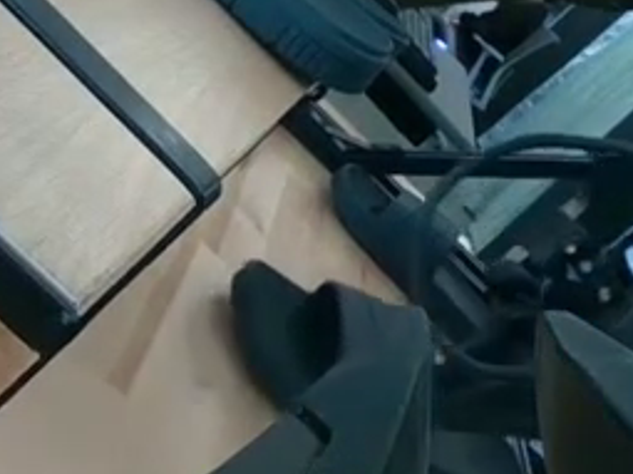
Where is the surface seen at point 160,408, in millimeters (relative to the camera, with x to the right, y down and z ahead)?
(-71, 79, 388)

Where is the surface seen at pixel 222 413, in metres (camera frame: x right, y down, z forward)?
(-0.046, 0.089, 0.421)

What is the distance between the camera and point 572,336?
9.4cm

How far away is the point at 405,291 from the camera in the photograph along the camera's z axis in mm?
709

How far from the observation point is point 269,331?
1.489ft

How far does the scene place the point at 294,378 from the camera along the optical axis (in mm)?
444

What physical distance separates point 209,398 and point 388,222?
1.073 ft

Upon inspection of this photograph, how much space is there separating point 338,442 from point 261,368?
0.38 metres

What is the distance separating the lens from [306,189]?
0.69m

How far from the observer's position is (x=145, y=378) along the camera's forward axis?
0.40 metres

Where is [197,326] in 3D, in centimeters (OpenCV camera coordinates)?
(-6.3, 4.8, 45.2)

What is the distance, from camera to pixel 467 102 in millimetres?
1279

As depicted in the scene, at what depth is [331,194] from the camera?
723mm

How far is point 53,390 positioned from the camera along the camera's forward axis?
344mm
